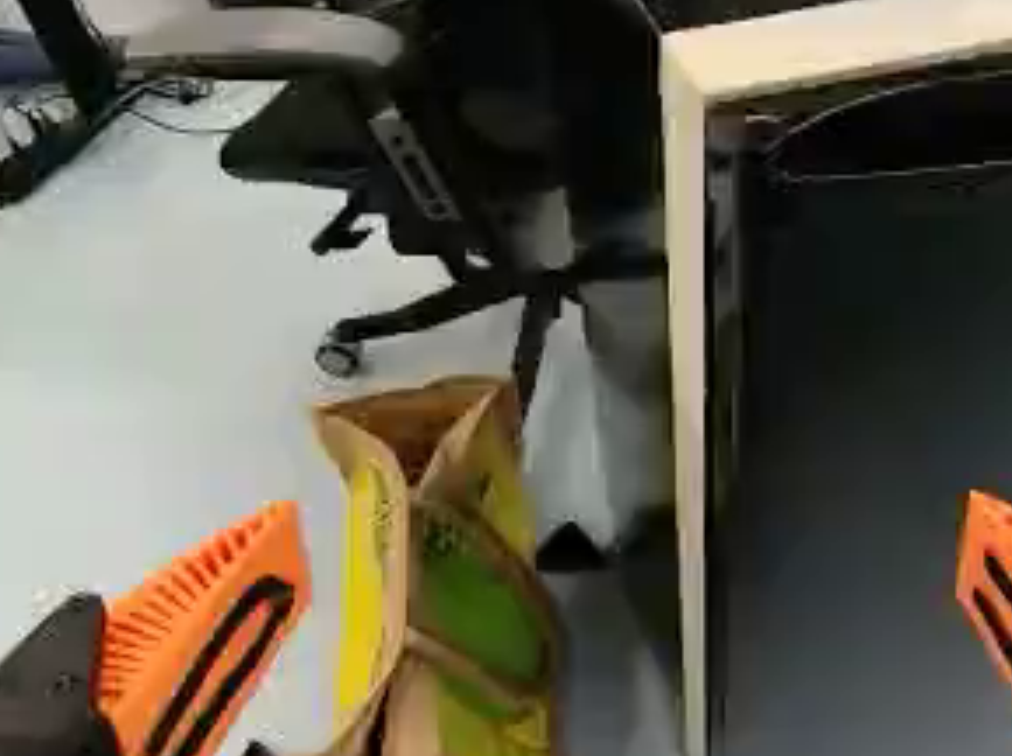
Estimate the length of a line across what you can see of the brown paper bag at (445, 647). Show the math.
Physical span ~ 24.0 cm
Edges: (342, 652), (563, 642)
Apparent span = sqrt((563 - 342)**2 + (652 - 642)**2) = 221 px
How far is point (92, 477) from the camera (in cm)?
121.7
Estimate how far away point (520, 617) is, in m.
0.905
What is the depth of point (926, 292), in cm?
30.3
